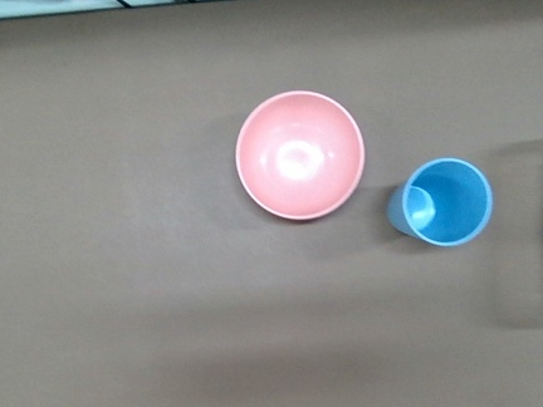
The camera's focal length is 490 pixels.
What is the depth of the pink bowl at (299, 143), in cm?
52.0
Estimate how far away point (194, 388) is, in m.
0.590
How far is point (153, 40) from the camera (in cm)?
57.2
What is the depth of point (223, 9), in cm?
56.6
